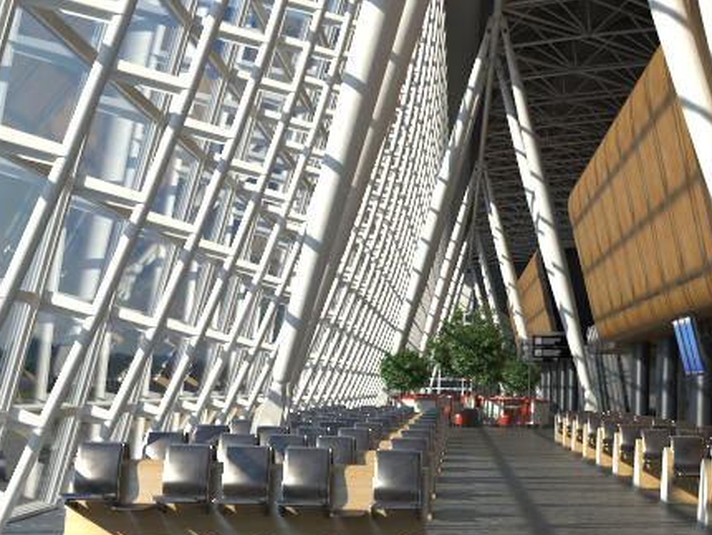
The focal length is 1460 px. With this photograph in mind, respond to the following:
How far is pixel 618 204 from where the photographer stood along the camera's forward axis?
37.1 m

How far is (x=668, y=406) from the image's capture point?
4122 cm

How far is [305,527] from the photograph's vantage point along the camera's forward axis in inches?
508

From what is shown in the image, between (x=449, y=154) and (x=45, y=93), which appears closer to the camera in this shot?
(x=45, y=93)

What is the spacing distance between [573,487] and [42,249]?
10.6m

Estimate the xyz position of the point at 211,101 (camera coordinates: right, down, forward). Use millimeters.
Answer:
(-1845, -2100, 18731)

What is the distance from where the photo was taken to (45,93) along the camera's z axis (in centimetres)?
1234

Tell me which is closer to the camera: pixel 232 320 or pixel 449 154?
pixel 232 320

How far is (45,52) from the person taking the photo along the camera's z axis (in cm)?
1207

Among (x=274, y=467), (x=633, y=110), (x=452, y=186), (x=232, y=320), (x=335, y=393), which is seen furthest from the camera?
(x=452, y=186)

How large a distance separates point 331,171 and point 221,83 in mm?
2167

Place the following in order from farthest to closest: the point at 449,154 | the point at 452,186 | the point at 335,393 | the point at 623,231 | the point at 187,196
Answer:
the point at 452,186
the point at 449,154
the point at 335,393
the point at 623,231
the point at 187,196

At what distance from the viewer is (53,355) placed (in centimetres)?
1466

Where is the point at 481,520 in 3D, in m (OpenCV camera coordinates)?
(1.36, 2.75, 15.70)

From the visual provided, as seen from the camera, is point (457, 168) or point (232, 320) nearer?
point (232, 320)

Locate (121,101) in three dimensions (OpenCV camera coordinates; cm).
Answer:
(-234, -165, 1468)

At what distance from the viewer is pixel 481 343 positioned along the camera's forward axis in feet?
173

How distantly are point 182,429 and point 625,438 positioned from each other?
756 cm

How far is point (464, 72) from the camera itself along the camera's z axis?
59.1m

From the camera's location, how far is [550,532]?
1462cm

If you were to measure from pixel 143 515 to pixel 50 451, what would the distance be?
2.83m

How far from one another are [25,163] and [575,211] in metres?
36.7

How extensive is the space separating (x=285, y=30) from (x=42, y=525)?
10.7 metres
